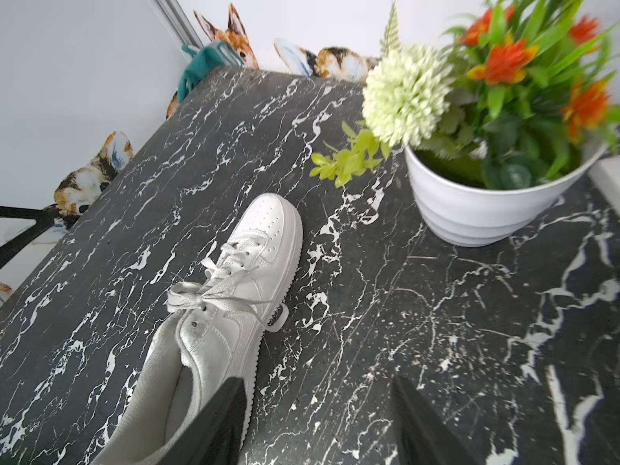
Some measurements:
[request] Determine the axial distance between the fingertips and the shoe at pixel 203,349. Measure in metres. Answer in JSON.
[reply] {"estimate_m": 0.096}
[request] Up or down, going by the wrist camera, to point the end effector at the white flower pot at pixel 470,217? Answer in JSON.
[reply] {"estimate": "up"}
[request] Where's the shoe at pixel 203,349 relative to the claw, left or right? Answer in JSON.
[reply] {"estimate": "left"}
[request] If we only count the gripper's forward direction, how far is the white flower pot from the fingertips? Measure in metres. Answer in JSON.
[reply] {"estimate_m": 0.128}
[request] Does the white flower pot appear on the left or right relative to the tool tip? Answer in JSON.
[reply] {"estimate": "right"}
